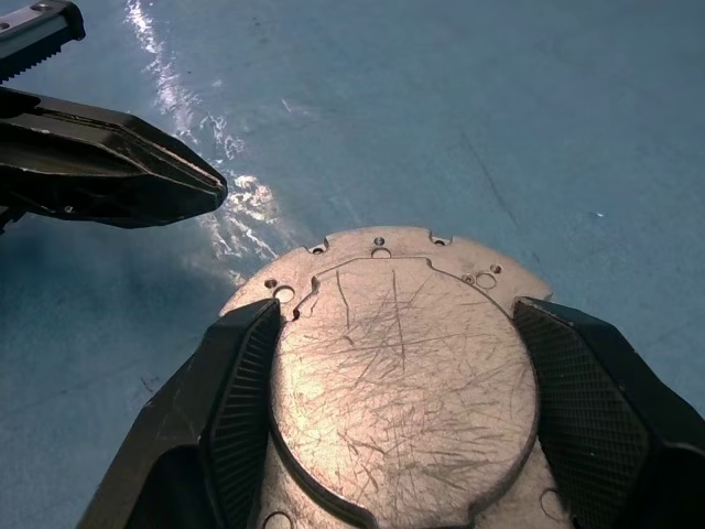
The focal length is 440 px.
Prompt: Going by depth from the camera, is the surface at (101, 79) the nearer one relative to the surface at (58, 431)?
Response: No

Prompt: Work out how far the surface at (618, 77) is from the camera's viewpoint.
Response: 0.21m

Prompt: How far away does the surface at (245, 240) sit from the point where this was shot?
Response: 0.16m

